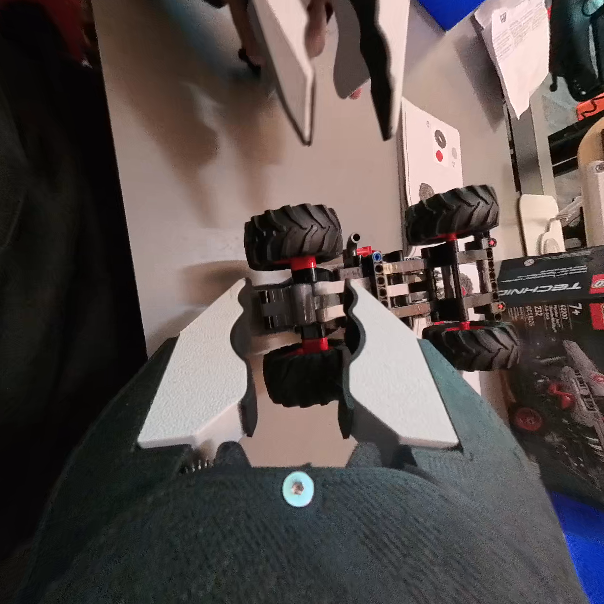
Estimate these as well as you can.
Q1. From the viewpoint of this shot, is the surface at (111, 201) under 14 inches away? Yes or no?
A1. yes

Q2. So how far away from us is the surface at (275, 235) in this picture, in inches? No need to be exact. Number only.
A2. 5

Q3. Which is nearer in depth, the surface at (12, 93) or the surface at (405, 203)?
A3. surface at (12, 93)

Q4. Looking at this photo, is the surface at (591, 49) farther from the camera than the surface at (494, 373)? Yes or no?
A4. yes

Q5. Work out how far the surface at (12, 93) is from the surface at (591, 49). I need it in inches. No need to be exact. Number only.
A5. 110

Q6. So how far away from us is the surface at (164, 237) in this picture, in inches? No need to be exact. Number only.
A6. 7

